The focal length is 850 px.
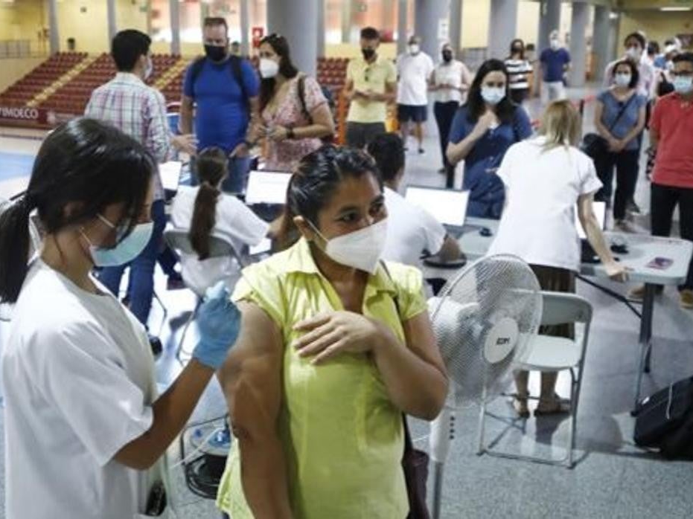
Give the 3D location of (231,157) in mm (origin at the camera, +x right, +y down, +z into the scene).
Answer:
(-716, -635, 5296)

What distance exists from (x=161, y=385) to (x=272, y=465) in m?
2.24

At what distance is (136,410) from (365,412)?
1.26ft

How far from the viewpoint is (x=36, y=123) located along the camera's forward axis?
16087mm

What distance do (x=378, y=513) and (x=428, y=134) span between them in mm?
12036

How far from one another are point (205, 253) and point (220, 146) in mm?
1428

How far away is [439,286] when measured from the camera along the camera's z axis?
425 centimetres

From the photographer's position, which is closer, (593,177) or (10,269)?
(10,269)

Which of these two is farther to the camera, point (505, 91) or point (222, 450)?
point (505, 91)

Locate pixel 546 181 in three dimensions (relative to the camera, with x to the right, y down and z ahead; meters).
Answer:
(0.81, -0.32, 3.44)

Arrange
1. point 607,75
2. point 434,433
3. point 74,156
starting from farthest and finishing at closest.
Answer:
1. point 607,75
2. point 434,433
3. point 74,156

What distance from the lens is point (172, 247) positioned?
4205 millimetres

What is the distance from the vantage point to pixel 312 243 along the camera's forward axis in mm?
1563

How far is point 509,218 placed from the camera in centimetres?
356

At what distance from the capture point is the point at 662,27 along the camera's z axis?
103 feet

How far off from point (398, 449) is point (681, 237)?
4.10 metres

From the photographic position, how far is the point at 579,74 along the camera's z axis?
25656 mm

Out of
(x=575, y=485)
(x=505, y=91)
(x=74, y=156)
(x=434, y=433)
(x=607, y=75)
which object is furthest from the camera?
(x=607, y=75)

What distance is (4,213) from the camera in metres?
1.54

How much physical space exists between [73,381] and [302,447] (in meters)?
0.40

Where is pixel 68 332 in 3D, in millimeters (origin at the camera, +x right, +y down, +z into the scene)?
(-429, 113, 1313)

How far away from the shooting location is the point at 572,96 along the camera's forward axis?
70.4ft
